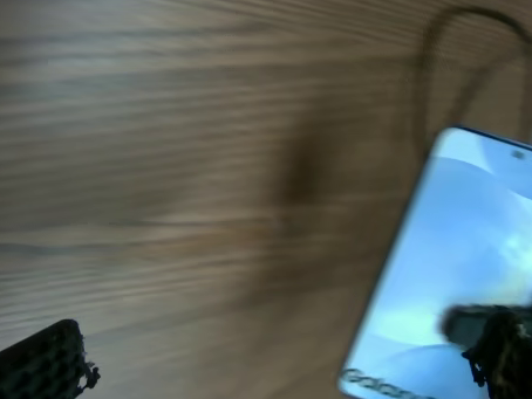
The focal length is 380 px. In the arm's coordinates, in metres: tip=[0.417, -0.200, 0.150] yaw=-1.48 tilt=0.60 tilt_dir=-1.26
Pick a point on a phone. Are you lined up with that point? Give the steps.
Phone: at (503, 200)
Where the gripper would land, going straight down: (121, 192)
Gap right in the picture ≈ 0.134 m
Gap up in the picture ≈ 0.012 m (measured parallel to the ground, though from here the point appears below the landing spot)
Picture right, in the arm's axes = (cos(yaw), sin(yaw)) = (cos(-1.48), sin(-1.48)) = (0.091, -0.996)
Picture up, in the arm's axes = (-sin(yaw), cos(yaw)) = (0.996, 0.091)
Move = gap right · picture right + gap up · picture up = 0.134 · (0.091, -0.996) + 0.012 · (0.996, 0.091) = (0.024, -0.132) m
Goal = tip + move = (0.417, -0.200) + (0.024, -0.132) = (0.441, -0.332) m
Distance to move = √(0.024² + (-0.132)²) = 0.134 m
Lined up (within 0.02 m)? 0.134 ≥ 0.02, so no
